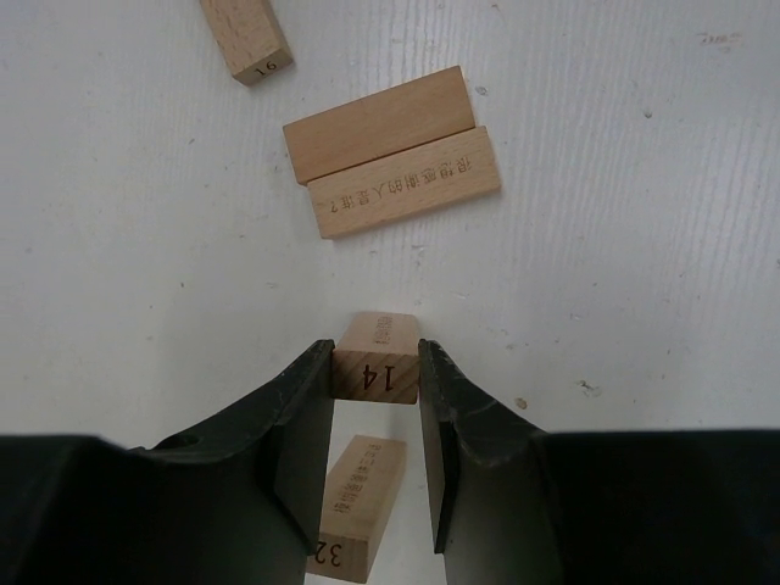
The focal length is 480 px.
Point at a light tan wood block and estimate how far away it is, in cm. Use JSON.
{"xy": [423, 110], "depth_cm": 18.2}
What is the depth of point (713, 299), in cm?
18.2
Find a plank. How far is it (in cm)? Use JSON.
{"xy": [453, 170], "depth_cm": 18.3}
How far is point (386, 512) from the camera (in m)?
0.167
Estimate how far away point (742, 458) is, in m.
0.033
